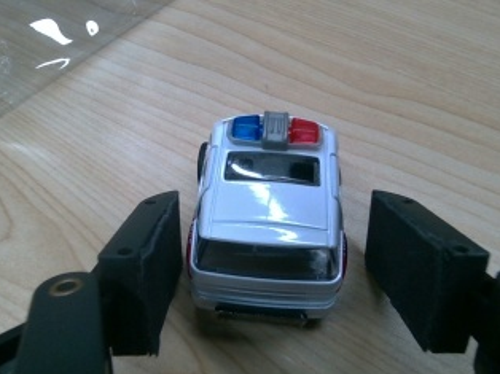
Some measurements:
<question>Can I get the width of the toy police car?</question>
<answer>Approx. 3.3cm.</answer>
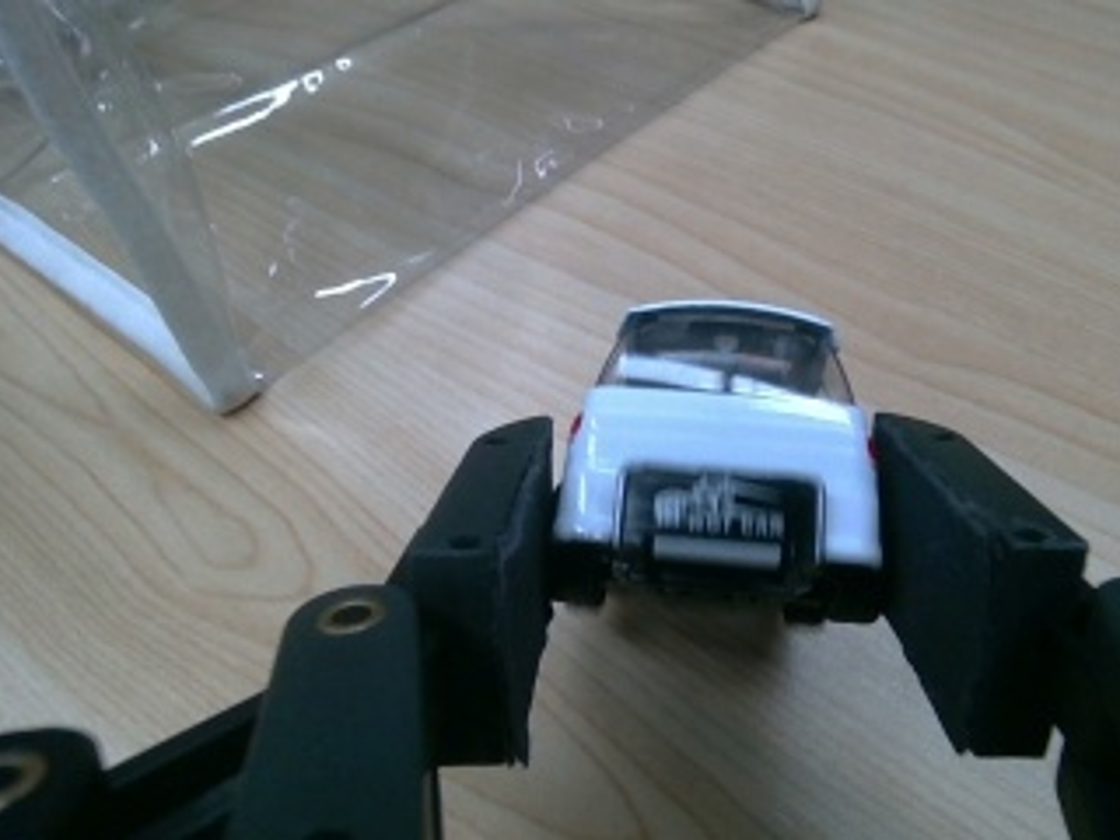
<question>Can I get the width of the car?</question>
<answer>Approx. 3.8cm.</answer>
